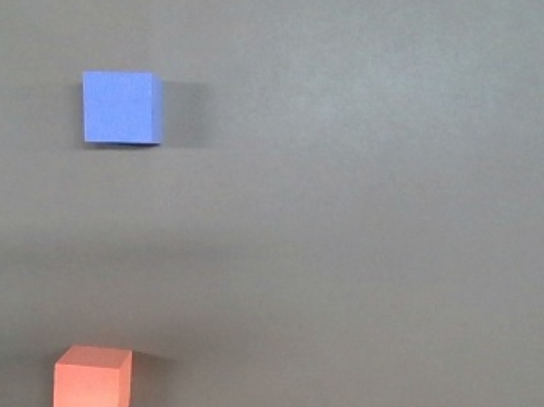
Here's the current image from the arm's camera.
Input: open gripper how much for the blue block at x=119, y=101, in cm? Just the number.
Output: 6.7
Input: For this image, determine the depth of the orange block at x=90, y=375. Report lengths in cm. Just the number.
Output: 59.4
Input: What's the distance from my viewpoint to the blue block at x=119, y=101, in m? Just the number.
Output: 0.546
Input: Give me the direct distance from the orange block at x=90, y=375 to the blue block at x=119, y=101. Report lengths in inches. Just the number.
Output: 10.0
